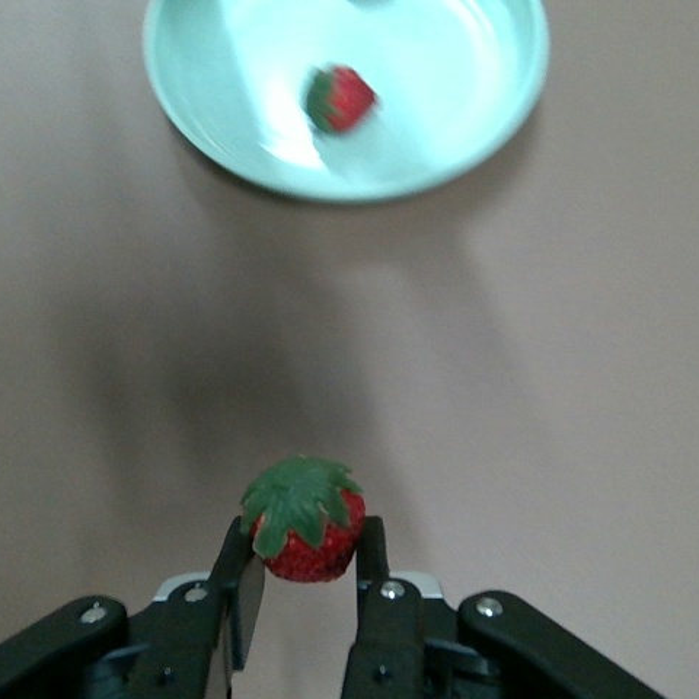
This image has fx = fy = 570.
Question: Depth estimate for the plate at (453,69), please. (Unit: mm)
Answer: 291 mm.

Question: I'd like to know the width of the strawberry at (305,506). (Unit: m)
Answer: 0.032 m.

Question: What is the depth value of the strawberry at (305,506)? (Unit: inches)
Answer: 5.6 in.

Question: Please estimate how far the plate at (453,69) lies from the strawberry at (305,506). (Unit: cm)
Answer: 24.7 cm.

